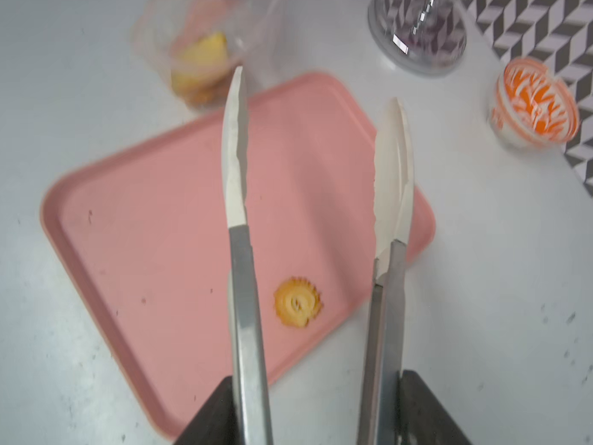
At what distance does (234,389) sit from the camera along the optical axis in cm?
7.6

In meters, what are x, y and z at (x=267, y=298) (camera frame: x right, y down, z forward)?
(-0.025, 0.064, 0.256)

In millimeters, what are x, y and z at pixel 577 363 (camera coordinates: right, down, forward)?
(334, 157, 338)

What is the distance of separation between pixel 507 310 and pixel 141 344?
38.2cm

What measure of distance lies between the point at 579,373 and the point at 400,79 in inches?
16.09

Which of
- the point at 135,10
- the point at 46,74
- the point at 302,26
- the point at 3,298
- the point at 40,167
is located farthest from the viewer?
the point at 302,26

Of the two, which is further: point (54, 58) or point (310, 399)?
point (54, 58)

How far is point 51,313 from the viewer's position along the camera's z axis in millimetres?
216

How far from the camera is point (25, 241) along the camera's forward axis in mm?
228

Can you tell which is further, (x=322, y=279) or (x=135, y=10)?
(x=135, y=10)

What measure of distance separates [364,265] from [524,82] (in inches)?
14.00

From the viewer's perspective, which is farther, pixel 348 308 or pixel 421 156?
pixel 421 156

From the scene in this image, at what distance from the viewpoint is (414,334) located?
28.9cm

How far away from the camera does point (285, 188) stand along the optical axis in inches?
11.87

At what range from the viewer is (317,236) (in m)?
0.292

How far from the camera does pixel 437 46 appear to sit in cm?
43.4

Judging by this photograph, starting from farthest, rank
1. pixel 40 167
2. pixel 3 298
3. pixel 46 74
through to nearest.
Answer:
pixel 46 74 → pixel 40 167 → pixel 3 298

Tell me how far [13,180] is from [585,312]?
0.639m

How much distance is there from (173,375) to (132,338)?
4.1 cm

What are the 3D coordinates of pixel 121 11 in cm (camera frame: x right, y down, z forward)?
(-19.6, -22.0, 32.5)

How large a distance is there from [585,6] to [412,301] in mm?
432

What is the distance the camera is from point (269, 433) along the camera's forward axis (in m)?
0.070

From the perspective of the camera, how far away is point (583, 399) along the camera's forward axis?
0.323 m
